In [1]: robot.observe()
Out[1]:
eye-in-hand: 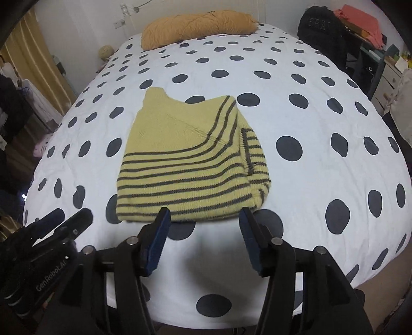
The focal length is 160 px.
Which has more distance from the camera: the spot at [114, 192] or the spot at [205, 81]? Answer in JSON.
{"result": "spot at [205, 81]"}
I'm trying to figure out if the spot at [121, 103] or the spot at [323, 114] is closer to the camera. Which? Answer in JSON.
{"result": "spot at [323, 114]"}
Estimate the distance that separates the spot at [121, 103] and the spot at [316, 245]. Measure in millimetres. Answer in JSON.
{"result_mm": 661}
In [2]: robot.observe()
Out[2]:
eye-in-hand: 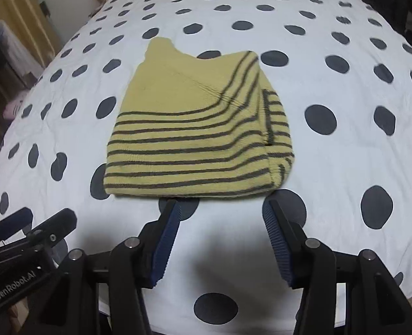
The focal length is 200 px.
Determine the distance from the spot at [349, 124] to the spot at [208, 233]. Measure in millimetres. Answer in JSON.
{"result_mm": 276}
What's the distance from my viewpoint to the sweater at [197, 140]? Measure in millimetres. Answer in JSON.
{"result_mm": 257}
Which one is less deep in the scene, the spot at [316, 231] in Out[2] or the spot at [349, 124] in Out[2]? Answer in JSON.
{"result": "spot at [316, 231] in Out[2]"}
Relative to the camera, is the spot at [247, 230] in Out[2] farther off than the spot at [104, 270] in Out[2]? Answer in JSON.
{"result": true}
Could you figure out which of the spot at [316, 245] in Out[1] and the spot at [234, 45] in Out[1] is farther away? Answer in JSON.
{"result": "spot at [234, 45] in Out[1]"}
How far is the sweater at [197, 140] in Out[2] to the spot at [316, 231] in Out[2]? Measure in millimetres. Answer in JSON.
{"result_mm": 190}
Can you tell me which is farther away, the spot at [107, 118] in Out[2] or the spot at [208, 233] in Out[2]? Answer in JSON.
{"result": "spot at [107, 118] in Out[2]"}
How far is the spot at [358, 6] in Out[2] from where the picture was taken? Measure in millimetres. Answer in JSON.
{"result_mm": 445}
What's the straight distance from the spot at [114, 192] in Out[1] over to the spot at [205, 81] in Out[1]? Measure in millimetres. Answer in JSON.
{"result_mm": 409}
